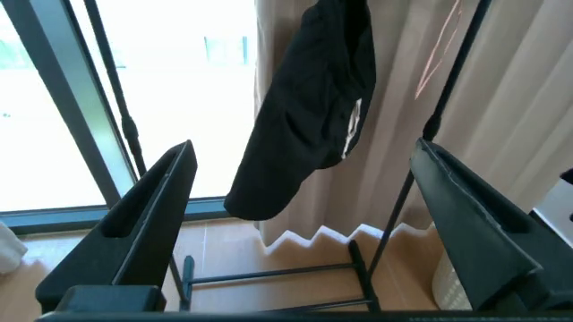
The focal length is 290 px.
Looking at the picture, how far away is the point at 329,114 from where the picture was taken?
604 millimetres

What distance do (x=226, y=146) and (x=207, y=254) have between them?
501 millimetres

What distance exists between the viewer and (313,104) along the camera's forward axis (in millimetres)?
549

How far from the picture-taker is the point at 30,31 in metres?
0.781

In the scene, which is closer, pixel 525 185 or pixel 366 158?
pixel 366 158

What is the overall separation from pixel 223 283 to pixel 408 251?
2.832ft

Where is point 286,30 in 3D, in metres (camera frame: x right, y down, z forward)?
(0.007, -0.328, 0.739)

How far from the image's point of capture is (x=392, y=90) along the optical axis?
3.002 feet

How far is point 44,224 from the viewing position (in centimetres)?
134.6

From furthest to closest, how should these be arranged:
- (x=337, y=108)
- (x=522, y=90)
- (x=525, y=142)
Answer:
(x=525, y=142), (x=522, y=90), (x=337, y=108)

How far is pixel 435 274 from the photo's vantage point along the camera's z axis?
45.60 inches

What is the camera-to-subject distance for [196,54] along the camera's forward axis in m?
1.019

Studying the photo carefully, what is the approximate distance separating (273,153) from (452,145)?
0.878 m

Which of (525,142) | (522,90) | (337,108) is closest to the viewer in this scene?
(337,108)

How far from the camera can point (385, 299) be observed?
3.919ft

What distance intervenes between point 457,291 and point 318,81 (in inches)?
37.15

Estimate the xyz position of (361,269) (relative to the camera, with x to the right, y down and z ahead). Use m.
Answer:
(0.339, 0.477, 1.263)

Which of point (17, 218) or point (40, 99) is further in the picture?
point (17, 218)

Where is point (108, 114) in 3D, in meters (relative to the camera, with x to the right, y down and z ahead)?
(-0.669, -0.173, 1.114)

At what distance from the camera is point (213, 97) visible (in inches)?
44.81

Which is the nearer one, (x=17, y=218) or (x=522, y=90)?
(x=522, y=90)

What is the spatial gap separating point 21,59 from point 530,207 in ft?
7.276

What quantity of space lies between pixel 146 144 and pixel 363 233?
1.091 m
